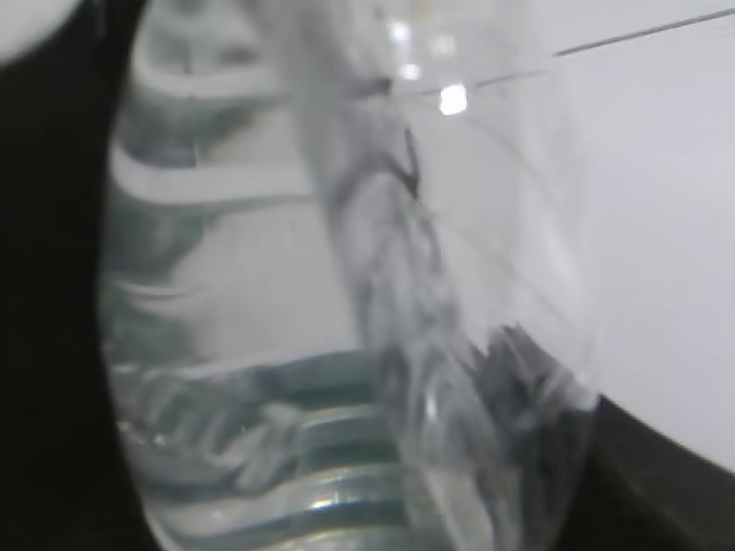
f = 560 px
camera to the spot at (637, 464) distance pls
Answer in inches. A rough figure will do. 3 in.
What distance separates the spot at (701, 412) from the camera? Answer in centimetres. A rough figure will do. 33 cm.
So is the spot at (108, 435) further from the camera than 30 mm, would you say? Yes.
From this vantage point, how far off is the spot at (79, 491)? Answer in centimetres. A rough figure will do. 7 cm.
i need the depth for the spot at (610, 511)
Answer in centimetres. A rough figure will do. 7 cm.
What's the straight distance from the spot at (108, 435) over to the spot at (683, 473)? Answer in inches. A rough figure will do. 3 in.
